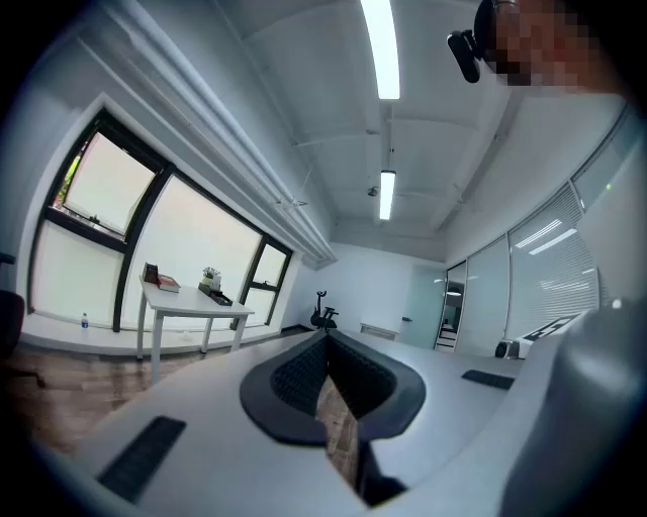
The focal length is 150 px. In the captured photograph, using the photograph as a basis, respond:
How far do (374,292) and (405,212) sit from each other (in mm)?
2076

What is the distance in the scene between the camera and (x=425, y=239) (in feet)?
11.38

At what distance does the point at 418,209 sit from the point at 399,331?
282.1 centimetres

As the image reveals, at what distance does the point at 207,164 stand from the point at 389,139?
2386 mm

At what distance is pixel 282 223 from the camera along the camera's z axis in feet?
7.96

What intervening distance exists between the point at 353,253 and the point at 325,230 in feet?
3.13

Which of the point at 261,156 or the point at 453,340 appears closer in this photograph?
the point at 261,156

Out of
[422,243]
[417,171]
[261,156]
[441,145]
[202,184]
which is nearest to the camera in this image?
[261,156]

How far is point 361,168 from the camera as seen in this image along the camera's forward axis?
96.70 inches

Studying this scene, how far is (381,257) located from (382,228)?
83.5cm

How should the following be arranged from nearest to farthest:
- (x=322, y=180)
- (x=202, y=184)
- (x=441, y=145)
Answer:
1. (x=202, y=184)
2. (x=441, y=145)
3. (x=322, y=180)

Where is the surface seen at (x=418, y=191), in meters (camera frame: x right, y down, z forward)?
(1.913, -1.356, 2.689)

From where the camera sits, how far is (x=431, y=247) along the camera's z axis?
336.0cm

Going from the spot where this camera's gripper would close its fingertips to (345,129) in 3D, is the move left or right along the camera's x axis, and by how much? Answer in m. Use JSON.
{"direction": "right", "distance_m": 0.292}

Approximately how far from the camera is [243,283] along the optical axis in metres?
2.30

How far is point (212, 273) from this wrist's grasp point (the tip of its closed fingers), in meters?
1.65

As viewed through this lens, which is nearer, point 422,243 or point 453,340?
point 453,340

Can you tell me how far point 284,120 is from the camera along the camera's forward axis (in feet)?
5.38

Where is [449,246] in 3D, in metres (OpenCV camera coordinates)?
(3.006, -0.256, 3.066)

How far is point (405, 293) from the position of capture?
3.23 m

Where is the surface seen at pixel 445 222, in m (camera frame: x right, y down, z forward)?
(3.069, -0.887, 3.230)

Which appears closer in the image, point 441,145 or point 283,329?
point 441,145

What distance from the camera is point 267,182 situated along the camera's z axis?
4.896 feet

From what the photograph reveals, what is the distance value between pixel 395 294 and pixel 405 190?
2306 millimetres

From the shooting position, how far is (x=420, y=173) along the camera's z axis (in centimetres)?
226.1

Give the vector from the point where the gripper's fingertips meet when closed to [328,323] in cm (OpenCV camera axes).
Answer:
(7.2, 135.7, 297.8)

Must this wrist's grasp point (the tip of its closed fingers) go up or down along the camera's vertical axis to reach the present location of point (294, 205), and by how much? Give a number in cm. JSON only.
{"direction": "up", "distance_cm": 66.1}
